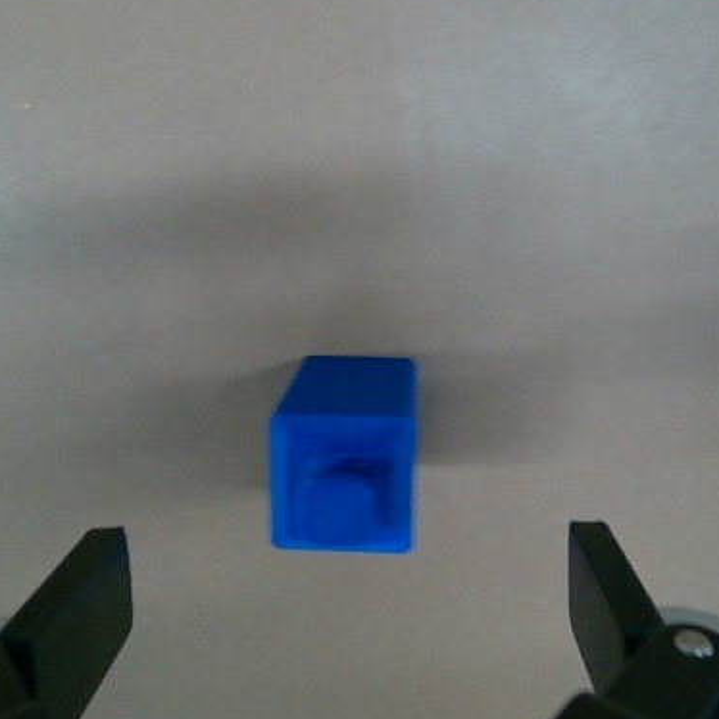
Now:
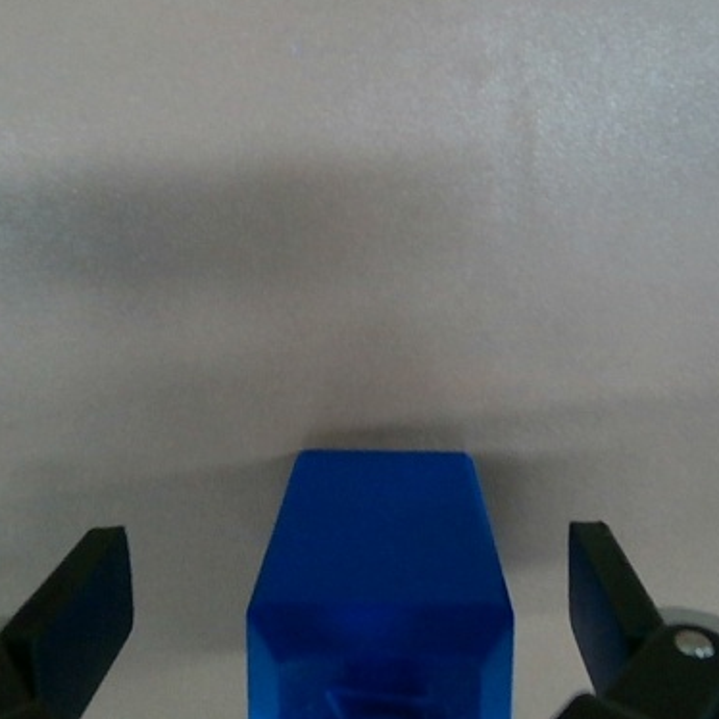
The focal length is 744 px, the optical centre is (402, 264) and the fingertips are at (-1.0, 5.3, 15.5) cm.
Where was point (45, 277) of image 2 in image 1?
[129, 251]
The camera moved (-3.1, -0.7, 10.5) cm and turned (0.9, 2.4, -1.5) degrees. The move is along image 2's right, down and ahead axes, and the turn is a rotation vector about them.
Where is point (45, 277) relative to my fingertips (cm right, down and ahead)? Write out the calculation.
Same point in image 1: (129, 251)
Lens distortion: small
Corrected for the turn = (129, 251) rotated by (-0.9, -2.4, 1.5) degrees = (93, 255)
Shift in x = 93 - 45 = 48 px
Pixels from centre = 93 - 402 = -309 px
Depth = (focal length * move right - pixels from centre * move ahead) / shift = (744 * (-3.1) - (-309) * 10.5) / 48 = (-2306.4 - (-3244.5)) / 48 = 938.1 / 48 = 19.5 cm
Right of the camera = (x - centre x) * depth / focal length = (45 - 402) * 19.5 / 744 = -9.4 cm
Down from the camera = (y - centre y) * depth / focal length = (277 - 264) * 19.5 / 744 = 0.3 cm
Offset = (right, down, depth) - fingertips = (-9.4, 0.3, 19.5) - (-1.0, 5.3, 15.5) = (-8.4, -5.0, 4.0) cm
Would closing now pinch that exact spot? no
